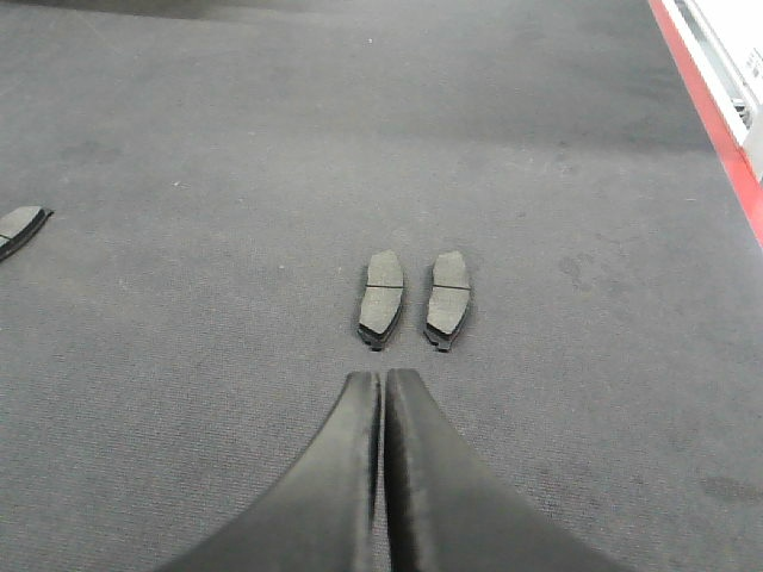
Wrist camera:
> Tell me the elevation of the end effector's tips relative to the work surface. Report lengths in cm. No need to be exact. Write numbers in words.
Twenty-nine centimetres
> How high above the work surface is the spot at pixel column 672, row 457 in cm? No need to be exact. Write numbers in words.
Zero centimetres
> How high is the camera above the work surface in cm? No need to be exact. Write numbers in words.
Thirty-nine centimetres
